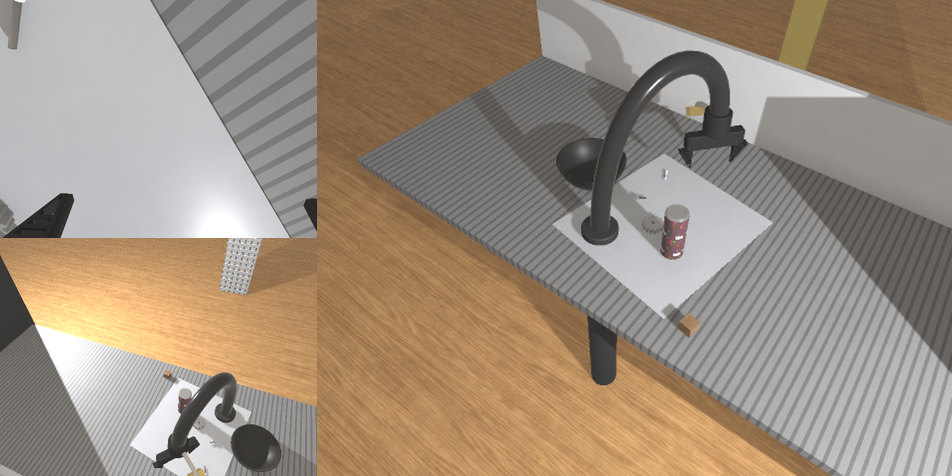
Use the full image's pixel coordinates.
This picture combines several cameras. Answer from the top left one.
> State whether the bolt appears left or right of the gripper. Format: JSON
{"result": "left"}
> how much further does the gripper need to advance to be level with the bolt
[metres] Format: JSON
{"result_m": 0.068}
